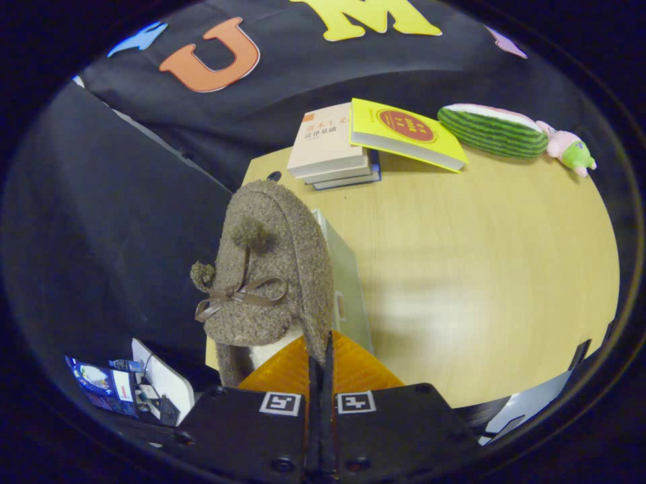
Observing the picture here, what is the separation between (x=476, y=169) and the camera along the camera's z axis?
0.386 m

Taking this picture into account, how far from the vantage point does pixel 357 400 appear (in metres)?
0.061

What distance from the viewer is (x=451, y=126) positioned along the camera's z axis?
1.257ft

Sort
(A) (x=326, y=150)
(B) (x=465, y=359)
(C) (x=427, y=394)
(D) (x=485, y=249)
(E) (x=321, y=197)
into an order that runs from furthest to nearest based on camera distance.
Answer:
(E) (x=321, y=197) > (A) (x=326, y=150) > (D) (x=485, y=249) > (B) (x=465, y=359) > (C) (x=427, y=394)

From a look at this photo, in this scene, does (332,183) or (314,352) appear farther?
(332,183)

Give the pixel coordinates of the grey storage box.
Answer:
[349,282]

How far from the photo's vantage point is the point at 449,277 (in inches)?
12.88

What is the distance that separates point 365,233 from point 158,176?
2.742ft

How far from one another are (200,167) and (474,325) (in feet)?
3.458

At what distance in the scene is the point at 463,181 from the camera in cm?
39.0

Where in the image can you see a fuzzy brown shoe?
[268,282]

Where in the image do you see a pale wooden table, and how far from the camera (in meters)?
(487, 268), 0.300 meters

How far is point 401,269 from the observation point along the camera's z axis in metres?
0.373

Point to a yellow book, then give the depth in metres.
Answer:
[406, 135], 0.367 metres

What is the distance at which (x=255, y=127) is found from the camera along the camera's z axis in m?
0.610

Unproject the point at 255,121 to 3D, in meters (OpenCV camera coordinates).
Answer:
(-0.214, -0.447, 0.585)

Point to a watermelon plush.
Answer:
[490,130]

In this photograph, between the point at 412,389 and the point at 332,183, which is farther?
the point at 332,183

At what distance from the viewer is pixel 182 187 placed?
773mm

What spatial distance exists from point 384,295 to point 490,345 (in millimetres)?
221

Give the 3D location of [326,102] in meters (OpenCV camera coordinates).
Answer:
(0.012, -0.465, 0.518)

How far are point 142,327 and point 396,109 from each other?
128.6 cm
